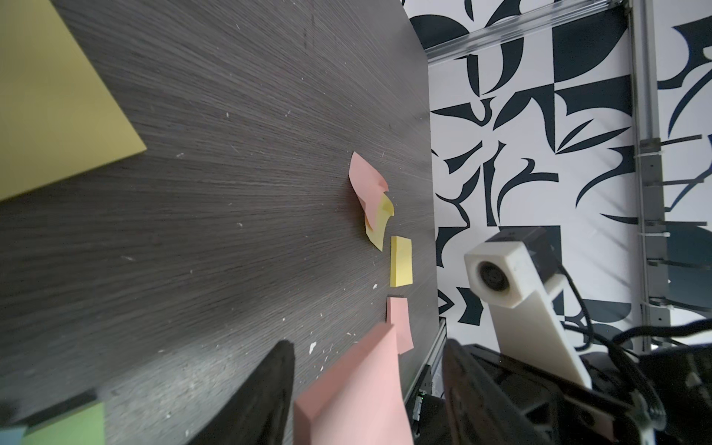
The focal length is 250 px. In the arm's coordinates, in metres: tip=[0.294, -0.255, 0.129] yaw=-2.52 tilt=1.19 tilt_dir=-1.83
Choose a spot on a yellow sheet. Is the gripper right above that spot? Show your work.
Yellow sheet: pixel (68, 132)
Spot straight below the gripper: (197, 322)
Offset right in the picture ≈ -0.064 m
Offset up in the picture ≈ 0.079 m
Picture right, in the arm's axes = (cos(yaw), sin(yaw)) = (cos(-2.52), sin(-2.52)) = (-0.813, -0.582)
Picture up, in the arm's axes = (-sin(yaw), cos(yaw)) = (0.582, -0.813)
Move = offset right · picture right + offset up · picture up = -0.064 · (-0.813, -0.582) + 0.079 · (0.582, -0.813) = (0.098, -0.027) m
New position = tip + move = (0.294, -0.255) + (0.098, -0.027) = (0.392, -0.282) m
Distance to move = √(0.098² + (-0.027)²) = 0.102 m
Lined up (within 0.02 m)? 0.102 ≥ 0.02, so no
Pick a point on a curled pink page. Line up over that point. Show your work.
Curled pink page: pixel (369, 184)
Spot straight below the gripper: (197, 322)
Offset right in the picture ≈ 0.192 m
Offset up in the picture ≈ 0.124 m
Picture right, in the arm's axes = (cos(yaw), sin(yaw)) = (cos(-2.52), sin(-2.52)) = (-0.813, -0.582)
Picture up, in the arm's axes = (-sin(yaw), cos(yaw)) = (0.582, -0.813)
Move = offset right · picture right + offset up · picture up = 0.192 · (-0.813, -0.582) + 0.124 · (0.582, -0.813) = (-0.084, -0.213) m
New position = tip + move = (0.294, -0.255) + (-0.084, -0.213) = (0.210, -0.468) m
Distance to move = √((-0.084)² + (-0.213)²) = 0.229 m
Lined up to begin with (within 0.02 m)? 0.229 ≥ 0.02, so no
